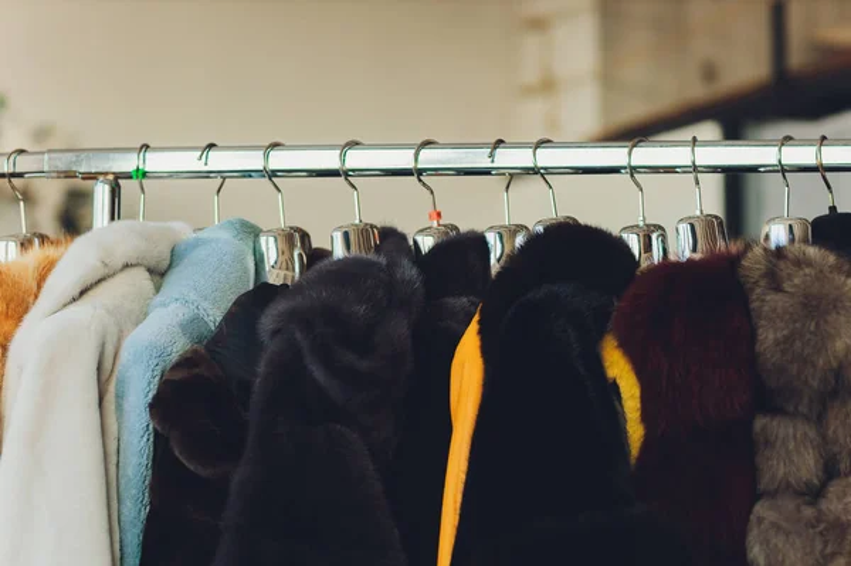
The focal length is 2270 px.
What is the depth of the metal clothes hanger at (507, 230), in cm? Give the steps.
Edges: (500, 139), (493, 273)
True span ≈ 11.9 cm
Span in pixels = √((500 − 493)² + (273 − 139)²) = 134 px
Distance = focal length × true span / span in pixels = 2270 × 11.9 / 134 = 201.6 cm
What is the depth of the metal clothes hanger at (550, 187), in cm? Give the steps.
Edges: (536, 140), (558, 223)
True span ≈ 7.5 cm
Span in pixels = √((558 − 536)² + (223 − 140)²) = 86 px
Distance = focal length × true span / span in pixels = 2270 × 7.5 / 86 = 198.0 cm
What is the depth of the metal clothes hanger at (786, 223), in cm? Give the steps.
Edges: (784, 136), (800, 243)
True span ≈ 9.3 cm
Span in pixels = √((800 − 784)² + (243 − 136)²) = 108 px
Distance = focal length × true span / span in pixels = 2270 × 9.3 / 108 = 195.5 cm
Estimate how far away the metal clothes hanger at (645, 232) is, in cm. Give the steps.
Edges: (630, 142), (656, 264)
True span ≈ 11.0 cm
Span in pixels = √((656 − 630)² + (264 − 142)²) = 125 px
Distance = focal length × true span / span in pixels = 2270 × 11.0 / 125 = 199.8 cm
